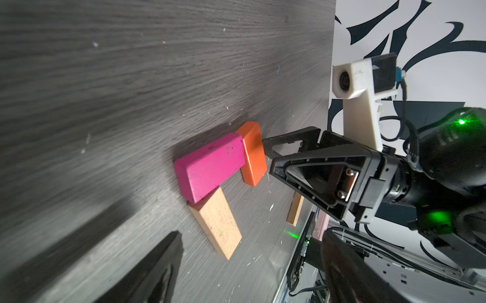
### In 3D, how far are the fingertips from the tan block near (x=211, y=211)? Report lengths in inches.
about 1.9 in

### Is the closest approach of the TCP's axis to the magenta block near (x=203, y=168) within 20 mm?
no

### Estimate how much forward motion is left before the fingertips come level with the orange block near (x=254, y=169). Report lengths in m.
about 0.082 m

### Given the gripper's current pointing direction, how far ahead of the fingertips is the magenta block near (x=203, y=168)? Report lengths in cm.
about 3.7 cm

